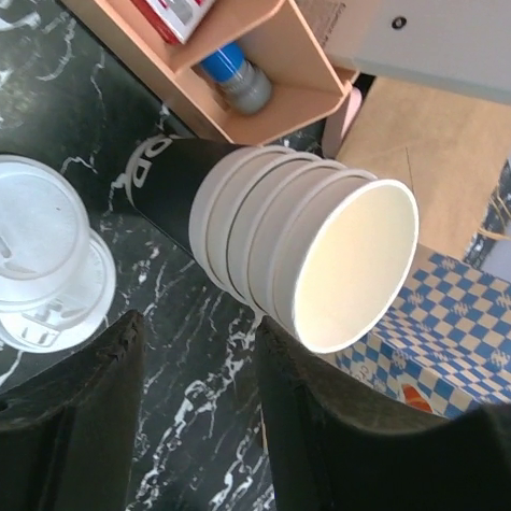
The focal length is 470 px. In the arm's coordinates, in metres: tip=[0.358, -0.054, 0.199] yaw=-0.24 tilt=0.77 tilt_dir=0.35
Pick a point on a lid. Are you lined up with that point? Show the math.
Lid: at (6, 228)
Where the gripper would land if lowered vertically: (23, 192)
Gap right in the image ~ -0.013 m
Gap up in the image ~ -0.017 m
Image right, in the arm's axes = (cos(yaw), sin(yaw)) = (cos(-0.24), sin(-0.24)) = (0.971, -0.238)
Image up, in the arm's axes = (-sin(yaw), cos(yaw)) = (0.238, 0.971)
Move = gap right * image right + gap up * image up = -0.013 * (0.971, -0.238) + (-0.017) * (0.238, 0.971) = (-0.017, -0.013) m
Goal = tip + move = (0.358, -0.054) + (-0.017, -0.013) = (0.341, -0.067) m
Distance to move = sqrt((-0.017)**2 + (-0.013)**2) = 0.021 m
Lined up (within 0.02 m)? 0.021 >= 0.02, so no
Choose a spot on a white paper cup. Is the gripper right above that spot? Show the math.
White paper cup: at (345, 253)
Where the gripper would land if lowered vertically: (23, 192)
Gap right in the image ~ 0.102 m
Gap up in the image ~ -0.013 m
Image right, in the arm's axes = (cos(yaw), sin(yaw)) = (cos(-0.24), sin(-0.24)) = (0.971, -0.238)
Image up, in the arm's axes = (-sin(yaw), cos(yaw)) = (0.238, 0.971)
Move = gap right * image right + gap up * image up = 0.102 * (0.971, -0.238) + (-0.013) * (0.238, 0.971) = (0.096, -0.037) m
Goal = tip + move = (0.358, -0.054) + (0.096, -0.037) = (0.454, -0.091) m
Distance to move = sqrt(0.096**2 + (-0.037)**2) = 0.103 m
Lined up (within 0.02 m)? 0.103 >= 0.02, so no
